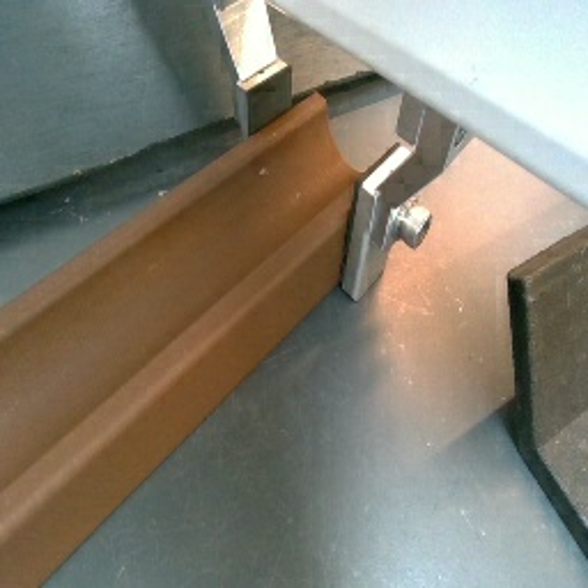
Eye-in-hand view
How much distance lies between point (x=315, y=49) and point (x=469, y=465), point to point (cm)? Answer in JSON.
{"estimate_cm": 15.5}
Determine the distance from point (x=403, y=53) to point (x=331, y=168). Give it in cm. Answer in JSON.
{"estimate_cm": 9.4}
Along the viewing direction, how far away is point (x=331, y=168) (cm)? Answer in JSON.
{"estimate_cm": 16.3}
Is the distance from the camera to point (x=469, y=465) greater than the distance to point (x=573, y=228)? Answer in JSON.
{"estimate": false}
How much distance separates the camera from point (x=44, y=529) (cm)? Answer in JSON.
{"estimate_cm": 9.1}
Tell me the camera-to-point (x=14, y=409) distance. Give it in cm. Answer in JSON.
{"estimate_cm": 10.0}
